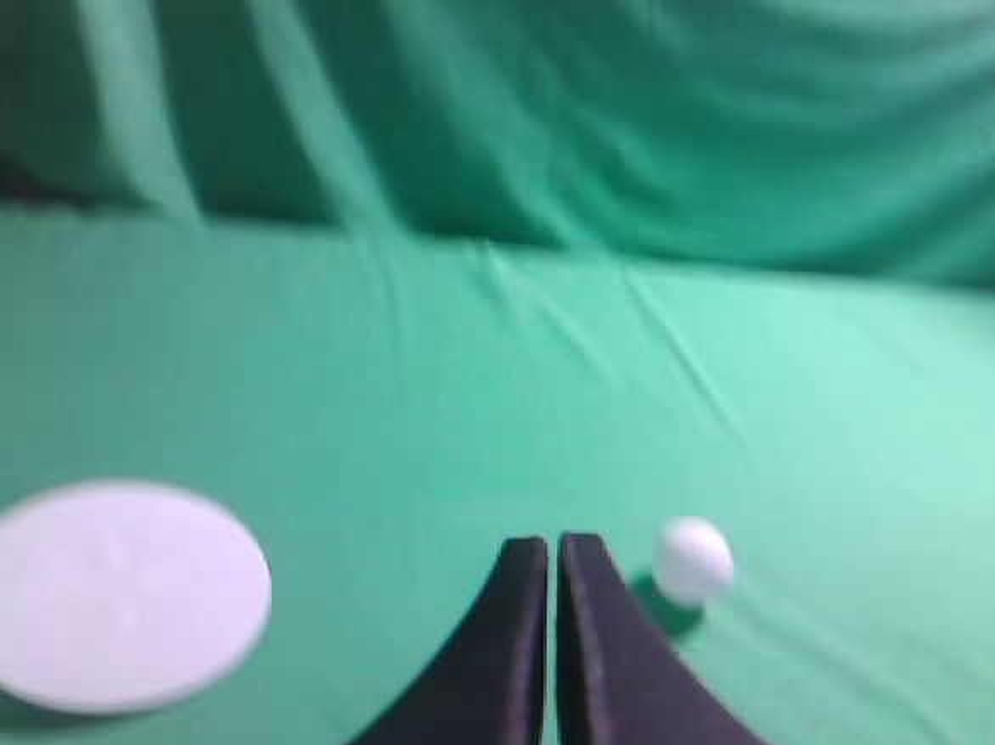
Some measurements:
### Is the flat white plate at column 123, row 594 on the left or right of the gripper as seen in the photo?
left

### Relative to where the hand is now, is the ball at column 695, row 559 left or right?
right

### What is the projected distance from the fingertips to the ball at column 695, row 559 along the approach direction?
0.241 m

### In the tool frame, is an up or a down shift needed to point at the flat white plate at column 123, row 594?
down

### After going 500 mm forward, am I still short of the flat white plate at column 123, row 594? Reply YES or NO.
NO

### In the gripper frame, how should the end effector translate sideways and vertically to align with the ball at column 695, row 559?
right: 0.068 m, down: 0.151 m

